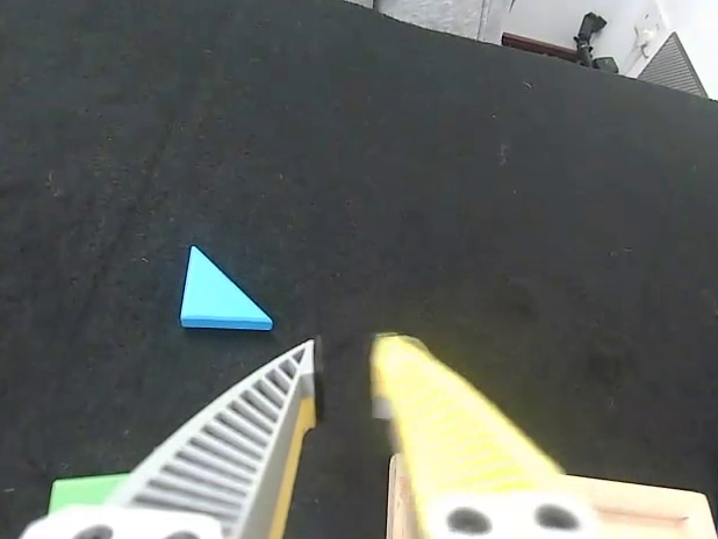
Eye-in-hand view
Operator: If I'm looking through this camera, how far away is the blue triangle located at (216, 304)? Round it.
Robot: 0.20 meters.
Operator: What depth would a depth sensor at the camera report for the spot at pixel (693, 497)? Round it.
Robot: 0.20 meters.
Operator: Work out how far the spot at pixel (284, 198) is from the camera's viewpoint. Round it.
Robot: 0.24 meters.
Operator: Guess how far the spot at pixel (81, 274) is from the lens. Round it.
Robot: 0.20 meters.
